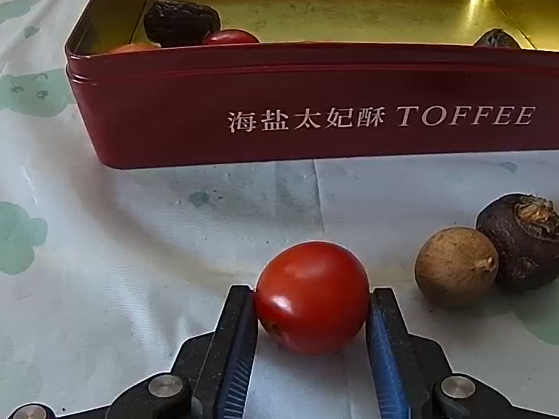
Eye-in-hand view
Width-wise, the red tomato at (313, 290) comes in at 2.9 cm.
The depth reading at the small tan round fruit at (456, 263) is 12.4 cm.
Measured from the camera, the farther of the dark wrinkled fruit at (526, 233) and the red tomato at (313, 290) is the dark wrinkled fruit.
